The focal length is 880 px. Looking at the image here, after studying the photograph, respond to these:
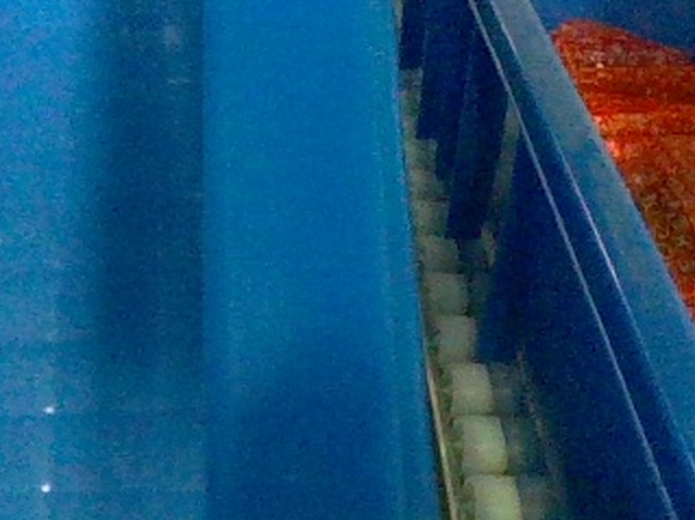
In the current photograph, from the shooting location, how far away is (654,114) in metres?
0.467

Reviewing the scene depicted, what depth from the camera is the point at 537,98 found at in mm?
328

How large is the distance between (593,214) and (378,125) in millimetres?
211

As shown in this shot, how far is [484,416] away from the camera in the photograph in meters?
0.369

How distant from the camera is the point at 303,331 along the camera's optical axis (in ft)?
0.228

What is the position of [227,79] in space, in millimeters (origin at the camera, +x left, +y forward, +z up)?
(11, 79, 16)

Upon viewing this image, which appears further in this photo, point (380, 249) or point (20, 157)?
point (20, 157)

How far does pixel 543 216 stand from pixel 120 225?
0.490ft

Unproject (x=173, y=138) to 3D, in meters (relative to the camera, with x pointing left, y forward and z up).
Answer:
(0.053, 0.265, 0.037)

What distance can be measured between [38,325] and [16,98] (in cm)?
7.7

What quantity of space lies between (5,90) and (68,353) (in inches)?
3.59

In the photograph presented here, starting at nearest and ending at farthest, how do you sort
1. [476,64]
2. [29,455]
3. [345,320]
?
[345,320] < [29,455] < [476,64]

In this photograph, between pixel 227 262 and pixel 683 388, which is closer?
pixel 227 262

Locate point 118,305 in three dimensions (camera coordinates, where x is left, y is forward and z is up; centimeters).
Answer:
(6.3, 23.5, -1.2)

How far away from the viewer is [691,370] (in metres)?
0.225

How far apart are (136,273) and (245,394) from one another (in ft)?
0.592

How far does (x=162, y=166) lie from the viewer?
0.259 metres

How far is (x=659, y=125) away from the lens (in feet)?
1.519

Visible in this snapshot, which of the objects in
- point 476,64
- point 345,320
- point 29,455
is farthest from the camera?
point 476,64

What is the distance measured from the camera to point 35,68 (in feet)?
0.880

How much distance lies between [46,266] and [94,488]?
2.60 inches

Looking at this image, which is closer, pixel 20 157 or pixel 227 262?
pixel 227 262

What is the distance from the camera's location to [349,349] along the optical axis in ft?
0.228
